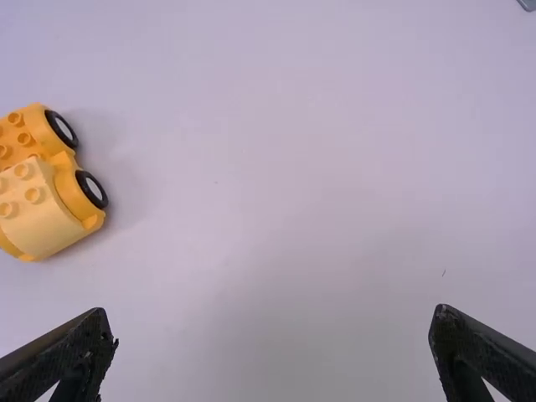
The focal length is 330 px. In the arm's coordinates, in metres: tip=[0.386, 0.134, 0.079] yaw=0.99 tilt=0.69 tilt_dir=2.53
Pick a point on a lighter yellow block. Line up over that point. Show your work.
Lighter yellow block: at (38, 210)
Spot straight below the gripper: (267, 303)
Offset right in the image ≈ -0.127 m
Offset up in the image ≈ 0.052 m
Image right, in the arm's axes = (cos(yaw), sin(yaw)) = (cos(0.99), sin(0.99)) = (0.549, 0.836)
Image up, in the arm's axes = (-sin(yaw), cos(yaw)) = (-0.836, 0.549)
Move = offset right * image right + offset up * image up = -0.127 * (0.549, 0.836) + 0.052 * (-0.836, 0.549) = (-0.113, -0.078) m
Goal = tip + move = (0.386, 0.134) + (-0.113, -0.078) = (0.273, 0.056) m
Distance to move = sqrt((-0.113)^2 + (-0.078)^2) = 0.137 m
Lined up already (within 0.02 m)? 0.137 >= 0.02, so no
